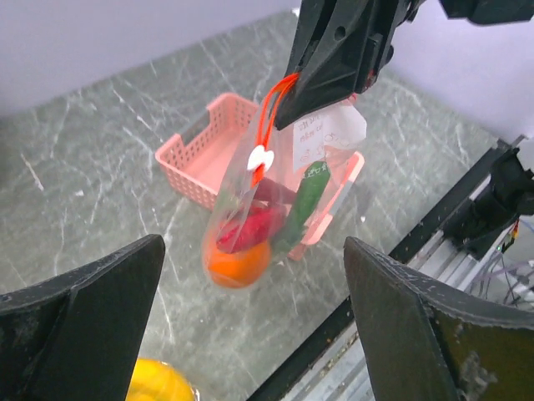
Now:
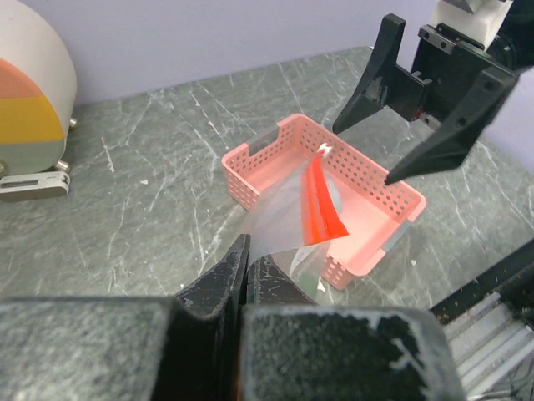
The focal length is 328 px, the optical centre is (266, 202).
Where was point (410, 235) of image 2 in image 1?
[356, 193]
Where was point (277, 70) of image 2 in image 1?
[200, 50]
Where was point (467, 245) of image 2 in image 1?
[409, 192]
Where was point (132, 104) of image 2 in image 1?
[48, 112]
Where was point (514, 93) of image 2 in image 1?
[430, 38]
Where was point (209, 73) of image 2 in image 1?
[127, 64]
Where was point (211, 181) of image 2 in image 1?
[151, 179]
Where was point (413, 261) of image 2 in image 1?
[362, 218]
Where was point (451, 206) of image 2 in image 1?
[390, 158]
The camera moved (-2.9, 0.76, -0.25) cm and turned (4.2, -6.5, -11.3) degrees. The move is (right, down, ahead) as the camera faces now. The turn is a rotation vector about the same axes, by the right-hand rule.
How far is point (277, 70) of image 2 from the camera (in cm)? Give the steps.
In image 1: (200, 50)
Lens distortion: small
Without the rotation = (200, 50) rotated by (-4.2, 6.5, 11.3) degrees = (266, 74)
Parallax in x = 266 - 277 = -11 px
Pixels from centre = 266 - 266 = 0 px
Depth = (focal length · move right - pixels from centre · move ahead) / parallax = (328 · (-2.9) - 0 · (-0.25)) / (-11) = (-951.2 - 0) / (-11) = -951.2 / (-11) = 86.5 cm
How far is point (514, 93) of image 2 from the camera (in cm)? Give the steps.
In image 1: (430, 38)
Lens distortion: small
Without the rotation = (430, 38) rotated by (-4.2, 6.5, 11.3) degrees = (502, 96)
Parallax in x = 502 - 514 = -12 px
Pixels from centre = 502 - 266 = 236 px
Depth = (focal length · move right - pixels from centre · move ahead) / parallax = (328 · (-2.9) - 236 · (-0.25)) / (-12) = (-951.2 - (-59)) / (-12) = -892.2 / (-12) = 74.4 cm
